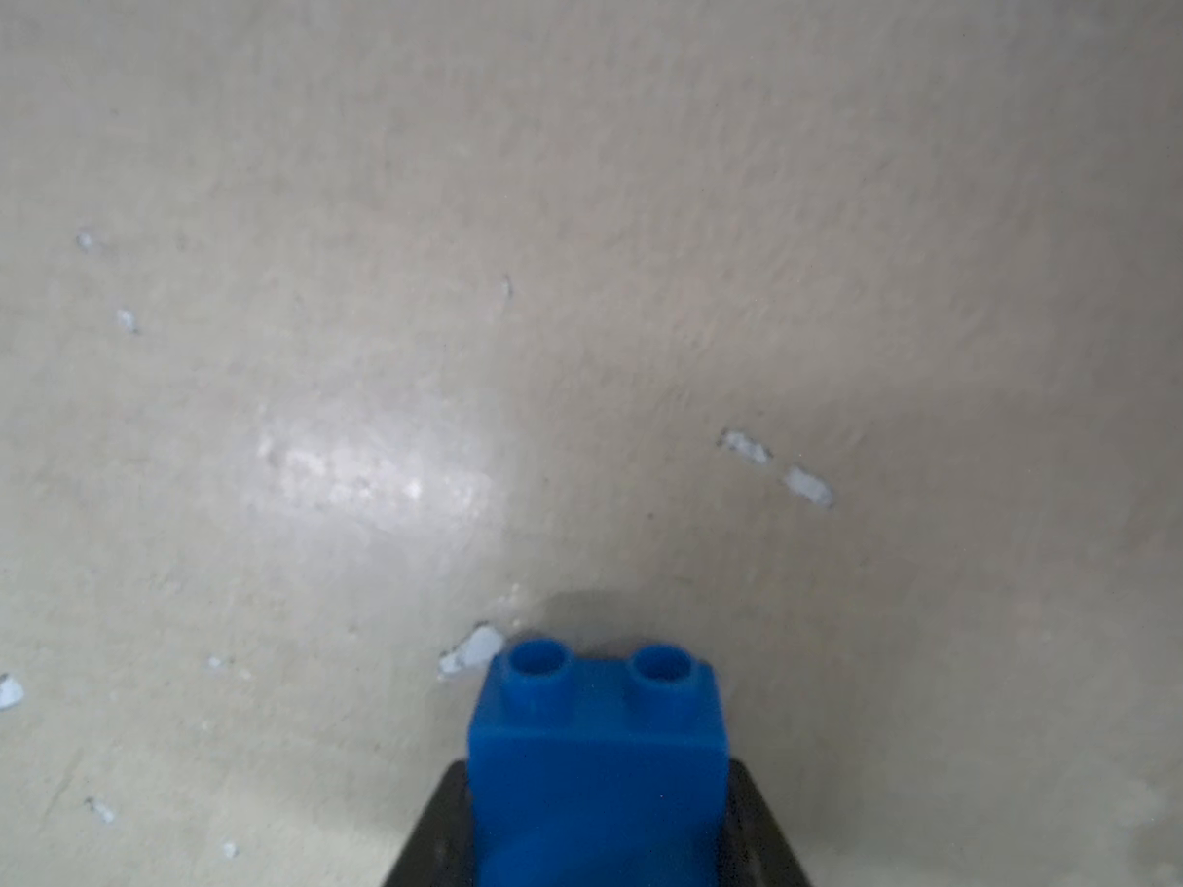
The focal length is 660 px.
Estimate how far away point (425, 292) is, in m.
0.085
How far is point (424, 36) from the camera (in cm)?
7.7
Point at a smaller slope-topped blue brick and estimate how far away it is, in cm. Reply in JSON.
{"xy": [596, 740], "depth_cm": 7.9}
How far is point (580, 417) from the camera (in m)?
0.087
